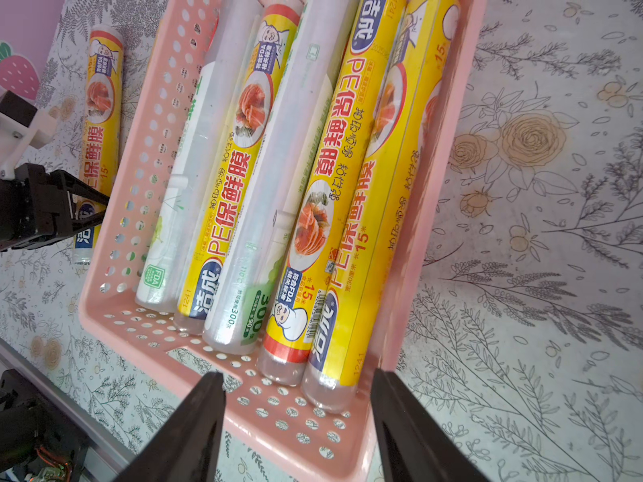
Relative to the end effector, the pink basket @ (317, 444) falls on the right.
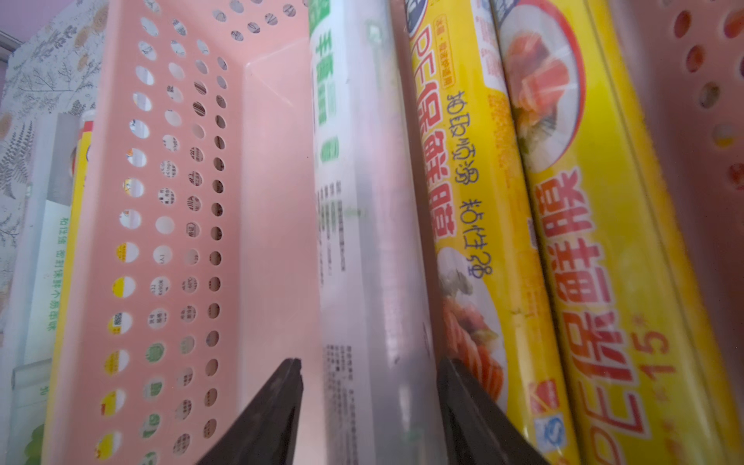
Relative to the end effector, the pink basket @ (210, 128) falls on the left.
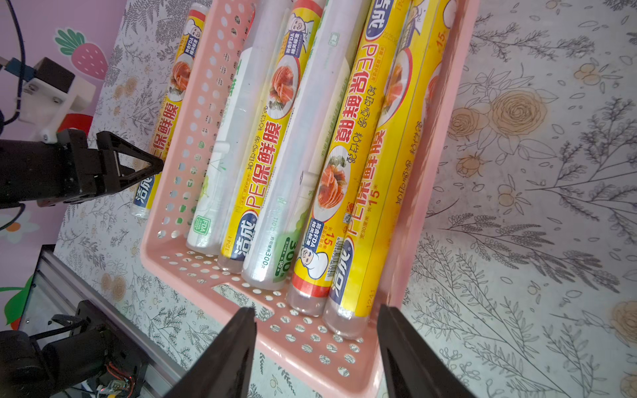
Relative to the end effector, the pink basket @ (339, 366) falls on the right.
